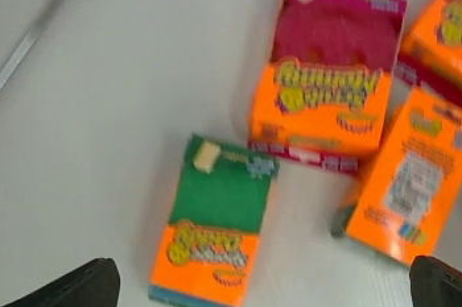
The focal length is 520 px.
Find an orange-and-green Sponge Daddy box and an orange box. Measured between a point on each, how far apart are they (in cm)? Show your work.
Orange-and-green Sponge Daddy box: pixel (209, 240), depth ≈ 38.1 cm
Orange box: pixel (321, 102), depth ≈ 41.0 cm
Offset in the image plane ≈ 13.8 cm
Depth offset = 41.0 − 38.1 = 2.9 cm
Straight-line distance = √(offset in the image plane² + depth offset²) = √(13.8² + 2.9²) = 14.1 cm
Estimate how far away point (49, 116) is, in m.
0.428
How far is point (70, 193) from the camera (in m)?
0.423
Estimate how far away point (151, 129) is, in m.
0.435
